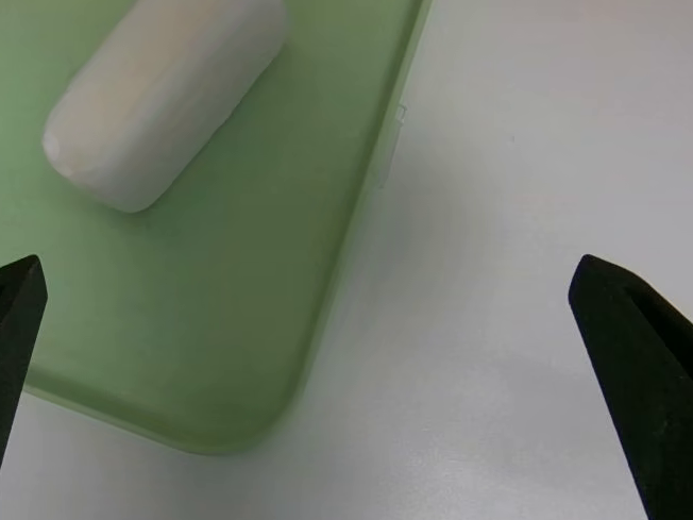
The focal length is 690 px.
The spot at (511, 425) lies at roughly 0.245 metres from the camera.
Looking at the spot at (224, 57) and the spot at (378, 499), the one further back is the spot at (378, 499).
The depth at the spot at (544, 490) is 0.243 metres.
Relative to the camera, the spot at (364, 256) sits at a depth of 0.252 metres.
Going straight from the spot at (378, 499) to the spot at (593, 97) covers 0.158 metres.
By my estimate, the spot at (313, 435) is 0.246 metres from the camera.
